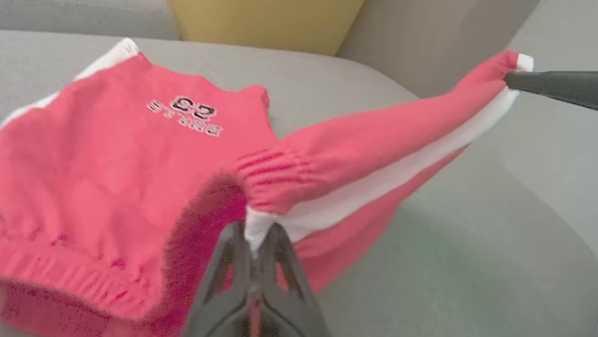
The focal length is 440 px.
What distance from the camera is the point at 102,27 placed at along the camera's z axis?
0.588 m

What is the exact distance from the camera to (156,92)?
1.150 feet

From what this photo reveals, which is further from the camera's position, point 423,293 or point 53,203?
point 423,293

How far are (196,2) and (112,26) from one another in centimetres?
16.5

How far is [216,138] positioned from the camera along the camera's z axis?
1.088 ft

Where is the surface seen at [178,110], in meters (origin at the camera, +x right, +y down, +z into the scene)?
(-0.096, -0.046, 0.343)

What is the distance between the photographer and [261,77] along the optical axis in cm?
52.3

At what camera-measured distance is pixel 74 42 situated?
40.1 cm

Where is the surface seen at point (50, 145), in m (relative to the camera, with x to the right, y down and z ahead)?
(-0.141, -0.014, 0.236)

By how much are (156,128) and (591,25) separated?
2.809ft

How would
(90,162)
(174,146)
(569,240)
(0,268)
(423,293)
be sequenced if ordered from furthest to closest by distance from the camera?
(569,240) → (423,293) → (174,146) → (90,162) → (0,268)

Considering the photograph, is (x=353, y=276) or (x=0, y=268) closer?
(x=0, y=268)

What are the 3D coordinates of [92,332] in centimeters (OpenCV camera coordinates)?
(-9.4, 7.5, 18.6)

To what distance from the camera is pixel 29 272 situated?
16.8 centimetres

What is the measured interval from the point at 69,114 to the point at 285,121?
22.3 cm

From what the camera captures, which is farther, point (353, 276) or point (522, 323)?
point (522, 323)

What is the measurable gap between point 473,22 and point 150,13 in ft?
1.760

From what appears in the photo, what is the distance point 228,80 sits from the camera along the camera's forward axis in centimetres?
47.5

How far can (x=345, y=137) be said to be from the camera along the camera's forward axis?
0.150 m

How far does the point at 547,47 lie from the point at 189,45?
71.4 centimetres

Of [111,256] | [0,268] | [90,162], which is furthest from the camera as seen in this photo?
[90,162]

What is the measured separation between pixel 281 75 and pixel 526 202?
35.4cm

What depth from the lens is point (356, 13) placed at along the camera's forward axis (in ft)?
2.792
